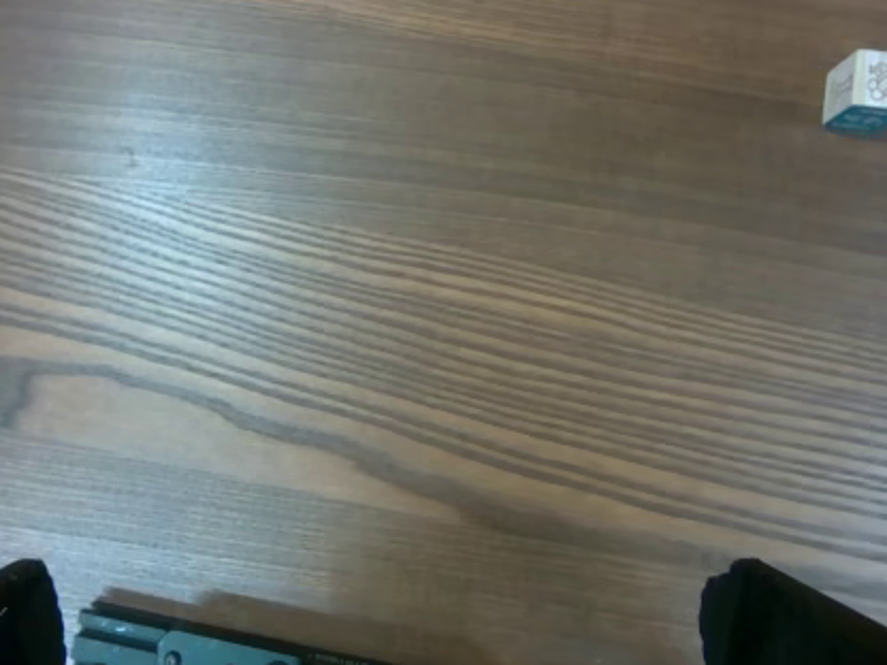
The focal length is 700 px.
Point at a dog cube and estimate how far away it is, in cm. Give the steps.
Location: (868, 92)
Opposite edges: (865, 132), (872, 51)
Size in pixels = sqrt((872 - 865)^2 + (132 - 51)^2) = 81 px
Actual size ≈ 4.2 cm
Distance = focal length * actual size / size in pixels = 700 * 4.2 / 81 = 36.3 cm
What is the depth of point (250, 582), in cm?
38.7
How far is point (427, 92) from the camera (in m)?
0.397
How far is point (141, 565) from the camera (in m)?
0.390
